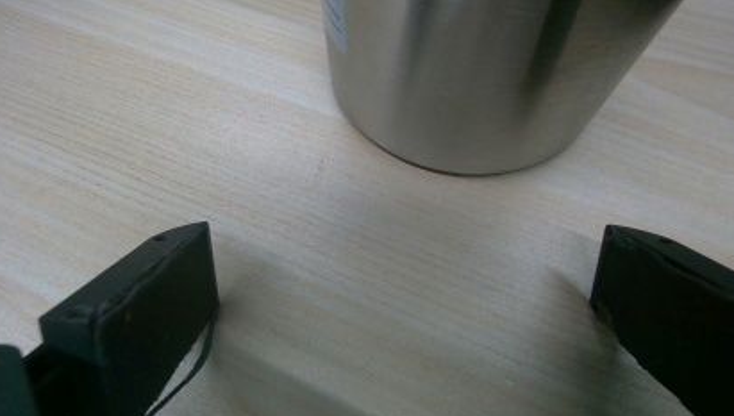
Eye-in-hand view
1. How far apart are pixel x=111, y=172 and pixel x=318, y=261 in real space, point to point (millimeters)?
69
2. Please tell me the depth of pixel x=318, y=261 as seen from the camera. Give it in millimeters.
102
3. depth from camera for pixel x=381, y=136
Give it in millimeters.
111
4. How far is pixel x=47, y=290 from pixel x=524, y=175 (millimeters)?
132
